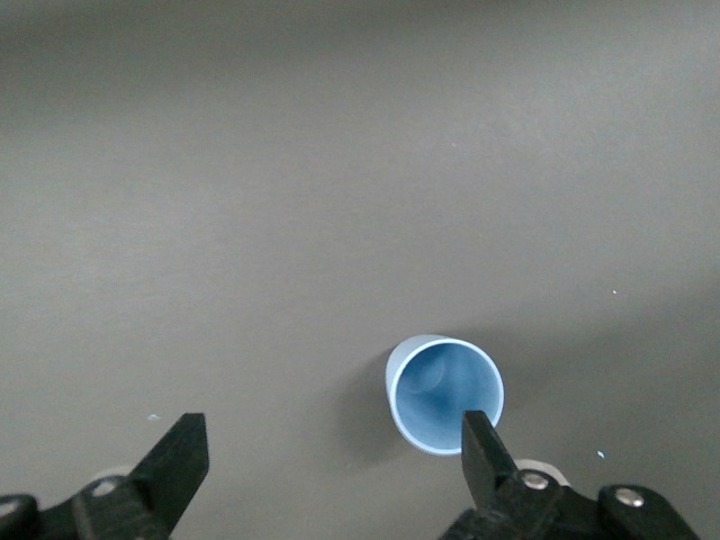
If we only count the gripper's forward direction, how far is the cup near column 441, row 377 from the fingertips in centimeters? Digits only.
23.5

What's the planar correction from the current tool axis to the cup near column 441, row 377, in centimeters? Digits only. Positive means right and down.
(+8.2, +5.3)

